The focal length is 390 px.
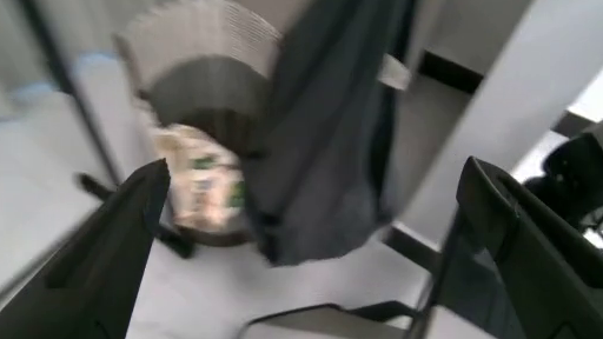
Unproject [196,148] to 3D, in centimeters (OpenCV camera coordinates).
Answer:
(-15.1, -2.9, 54.5)

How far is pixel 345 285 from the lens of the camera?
0.95 meters

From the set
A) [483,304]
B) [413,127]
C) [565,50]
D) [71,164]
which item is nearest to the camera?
[483,304]

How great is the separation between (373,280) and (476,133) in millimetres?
470

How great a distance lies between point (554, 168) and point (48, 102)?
4.513 feet

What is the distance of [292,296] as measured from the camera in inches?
36.20

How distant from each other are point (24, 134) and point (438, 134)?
1325 millimetres

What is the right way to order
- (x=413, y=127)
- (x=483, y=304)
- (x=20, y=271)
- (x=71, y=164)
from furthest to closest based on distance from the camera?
(x=413, y=127)
(x=71, y=164)
(x=20, y=271)
(x=483, y=304)

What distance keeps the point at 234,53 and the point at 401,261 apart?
68.2 cm

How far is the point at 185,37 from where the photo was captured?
2.954 ft

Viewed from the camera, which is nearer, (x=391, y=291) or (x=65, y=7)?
(x=391, y=291)

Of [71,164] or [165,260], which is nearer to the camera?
[165,260]

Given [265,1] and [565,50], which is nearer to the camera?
[565,50]

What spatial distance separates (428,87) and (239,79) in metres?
0.79

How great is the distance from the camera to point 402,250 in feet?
3.31

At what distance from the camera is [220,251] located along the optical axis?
0.97 m

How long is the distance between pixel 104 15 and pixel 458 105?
1.28m

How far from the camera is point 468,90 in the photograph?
1.46m

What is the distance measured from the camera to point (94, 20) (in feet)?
4.20

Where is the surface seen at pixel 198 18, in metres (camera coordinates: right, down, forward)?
(-0.241, -0.355, 0.897)

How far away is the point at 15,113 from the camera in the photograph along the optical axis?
45.59 inches

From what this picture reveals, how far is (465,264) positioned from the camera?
1.543 ft

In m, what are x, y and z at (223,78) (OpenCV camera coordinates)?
(-0.206, -0.240, 1.009)
